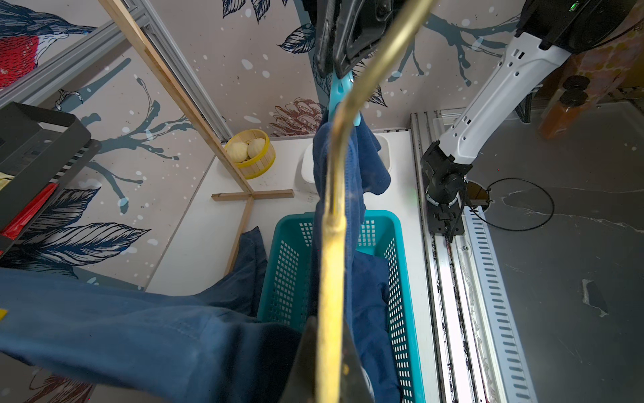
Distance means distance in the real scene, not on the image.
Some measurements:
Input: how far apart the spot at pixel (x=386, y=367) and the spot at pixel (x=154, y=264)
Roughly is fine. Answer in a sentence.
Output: A string stretched from the spot at pixel (x=386, y=367) to the spot at pixel (x=154, y=264) would measure 68cm.
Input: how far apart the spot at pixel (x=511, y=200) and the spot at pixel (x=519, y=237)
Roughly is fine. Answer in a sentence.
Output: A string stretched from the spot at pixel (x=511, y=200) to the spot at pixel (x=519, y=237) would measure 9cm.
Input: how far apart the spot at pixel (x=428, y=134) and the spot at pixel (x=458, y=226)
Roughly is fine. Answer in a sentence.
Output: A string stretched from the spot at pixel (x=428, y=134) to the spot at pixel (x=458, y=226) would measure 31cm.
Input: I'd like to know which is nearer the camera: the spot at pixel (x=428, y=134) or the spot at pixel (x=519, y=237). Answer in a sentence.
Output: In the depth comparison of the spot at pixel (x=428, y=134) and the spot at pixel (x=519, y=237), the closer one is the spot at pixel (x=519, y=237).
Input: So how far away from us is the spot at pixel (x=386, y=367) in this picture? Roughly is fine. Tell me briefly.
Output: The spot at pixel (x=386, y=367) sits 37cm from the camera.
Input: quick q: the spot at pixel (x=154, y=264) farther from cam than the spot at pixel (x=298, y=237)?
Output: yes
